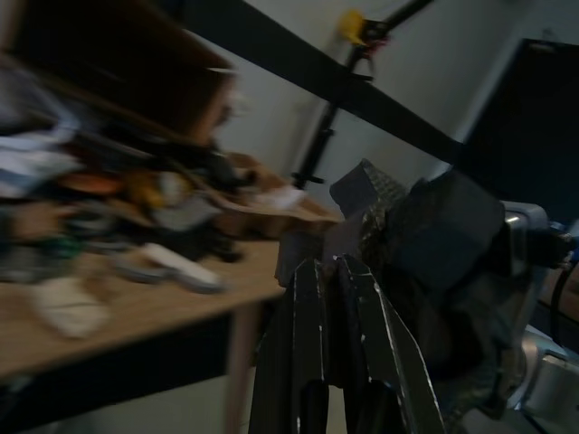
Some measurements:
<question>Tell me how far into the scene the point at (424,296) sits, measured from the camera. Use centimetres.</question>
<answer>From the viewpoint of this photo, the point at (424,296) is 12.5 cm away.</answer>
<question>Tell me the distance between the camera and the point at (394,369). Use centimetres.</question>
<answer>From where the picture was taken, the point at (394,369) is about 6.7 cm away.</answer>
<question>Between the point at (56,127) and the point at (282,363), which is at greater depth?</question>
<answer>Checking the point at (56,127) against the point at (282,363), the farther from the camera turns out to be the point at (56,127).</answer>
<question>which is nearer, the point at (535,353) or the point at (366,324)</question>
<answer>For the point at (535,353) versus the point at (366,324), closer to the camera is the point at (366,324).</answer>
